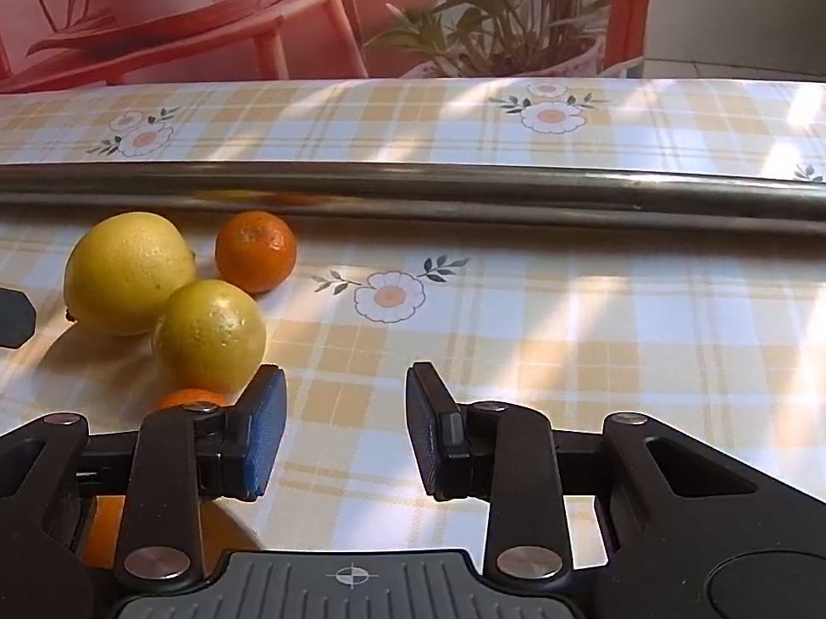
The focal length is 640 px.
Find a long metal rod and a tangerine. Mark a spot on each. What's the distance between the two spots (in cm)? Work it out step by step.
Long metal rod: at (342, 190), depth ~ 30.2 cm
Tangerine: at (253, 246), depth ~ 27.7 cm
Offset in the image plane ~ 4.7 cm
Depth offset = 30.2 - 27.7 = 2.5 cm
Straight-line distance = sqrt(offset in the image plane**2 + depth offset**2) = sqrt(4.7**2 + 2.5**2) = 5.3 cm
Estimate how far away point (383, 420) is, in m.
0.233
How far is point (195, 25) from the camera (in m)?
0.654
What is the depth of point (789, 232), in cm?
24.6
